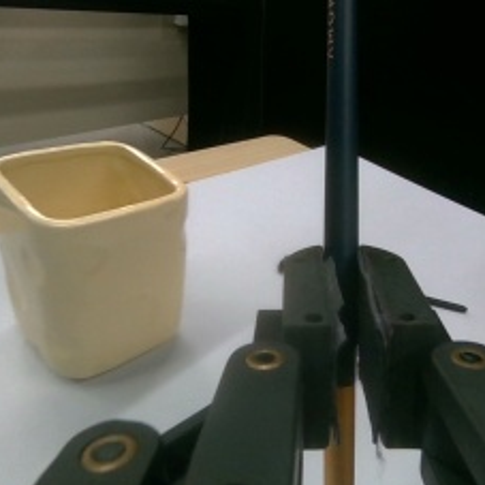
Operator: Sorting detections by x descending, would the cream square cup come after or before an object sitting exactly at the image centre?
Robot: After
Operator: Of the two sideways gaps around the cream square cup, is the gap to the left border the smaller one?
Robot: Yes
